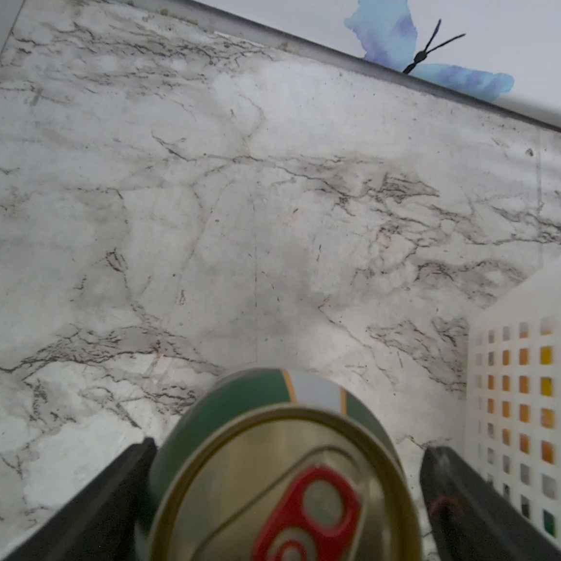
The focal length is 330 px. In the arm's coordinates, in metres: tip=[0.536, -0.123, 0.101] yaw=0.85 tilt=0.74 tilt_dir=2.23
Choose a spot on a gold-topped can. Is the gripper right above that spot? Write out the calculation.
Gold-topped can: pixel (272, 503)
Where the gripper would land: (288, 461)
Error right in the picture ≈ -0.009 m
Error up in the picture ≈ 0.001 m
Picture right, in the arm's axes = (cos(yaw), sin(yaw)) = (cos(0.85), sin(0.85)) = (0.660, 0.751)
Picture up, in the arm's axes = (-sin(yaw), cos(yaw)) = (-0.751, 0.660)
Move = error right · picture right + error up · picture up = -0.009 · (0.660, 0.751) + 0.001 · (-0.751, 0.660) = (-0.007, -0.006) m
Target = tip + move = (0.536, -0.123) + (-0.007, -0.006) = (0.529, -0.129) m
Length of the move = √((-0.007)² + (-0.006)²) = 0.009 m
Lined up (within 0.02 m)? 0.009 < 0.02, so yes
